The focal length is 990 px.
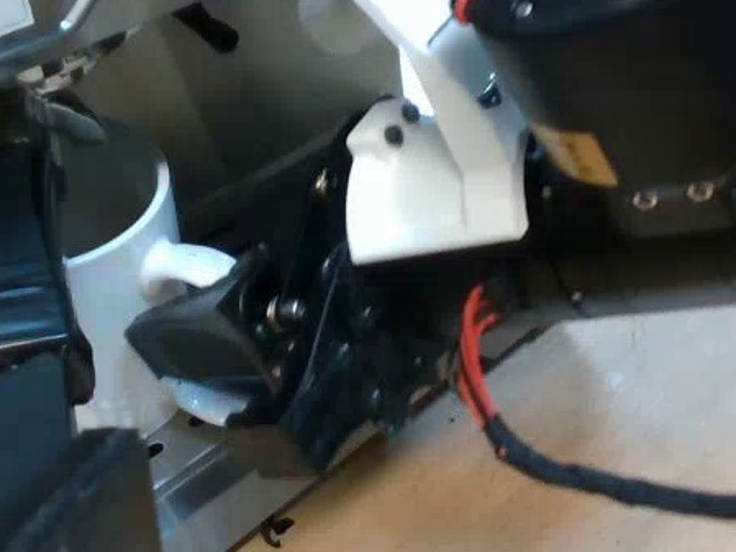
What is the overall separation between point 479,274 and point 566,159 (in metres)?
0.059

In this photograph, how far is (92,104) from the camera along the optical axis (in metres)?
0.383

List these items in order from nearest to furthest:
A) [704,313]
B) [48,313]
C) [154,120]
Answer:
[48,313], [154,120], [704,313]

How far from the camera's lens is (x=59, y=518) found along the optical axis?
0.308 ft

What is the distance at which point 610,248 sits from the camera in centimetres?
23.2

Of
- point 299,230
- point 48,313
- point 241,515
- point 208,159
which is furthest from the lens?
point 208,159

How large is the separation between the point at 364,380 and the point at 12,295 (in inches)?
3.62

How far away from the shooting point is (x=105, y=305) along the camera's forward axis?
12.16 inches

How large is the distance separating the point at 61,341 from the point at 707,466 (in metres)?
0.309

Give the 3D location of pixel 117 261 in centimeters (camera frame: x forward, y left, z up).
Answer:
(30.1, 7.4, 0.4)

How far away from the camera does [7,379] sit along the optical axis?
0.673 ft

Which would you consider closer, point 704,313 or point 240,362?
point 240,362

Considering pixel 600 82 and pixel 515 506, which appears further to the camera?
pixel 515 506

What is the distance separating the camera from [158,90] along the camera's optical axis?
40.2cm

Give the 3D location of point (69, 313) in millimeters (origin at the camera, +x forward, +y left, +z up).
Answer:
(220, 64, -8)

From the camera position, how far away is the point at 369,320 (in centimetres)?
26.5

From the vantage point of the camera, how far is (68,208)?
1.011 ft

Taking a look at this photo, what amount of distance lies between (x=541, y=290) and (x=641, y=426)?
21.6 centimetres

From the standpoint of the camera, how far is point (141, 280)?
31.2 centimetres

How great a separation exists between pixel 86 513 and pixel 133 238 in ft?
0.689

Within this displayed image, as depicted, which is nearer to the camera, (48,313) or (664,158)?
(664,158)

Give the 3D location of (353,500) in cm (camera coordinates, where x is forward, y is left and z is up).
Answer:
(41.2, 0.6, -9.3)
